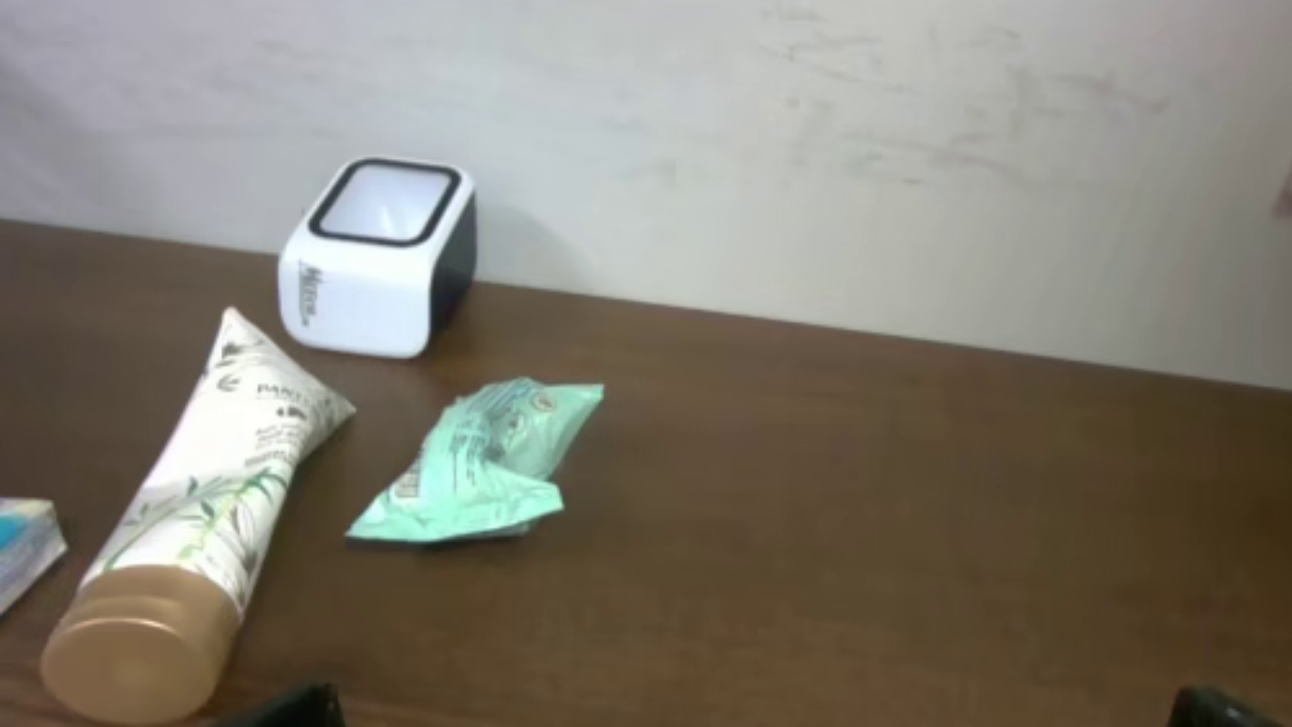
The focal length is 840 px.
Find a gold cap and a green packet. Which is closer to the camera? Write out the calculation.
Gold cap: at (143, 638), depth ≈ 26.4 cm
Green packet: at (475, 491), depth ≈ 35.0 cm
Depths: 26.4 < 35.0
Closer to the camera: gold cap
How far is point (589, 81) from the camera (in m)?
0.56
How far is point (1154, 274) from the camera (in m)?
0.59
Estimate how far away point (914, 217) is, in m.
0.58
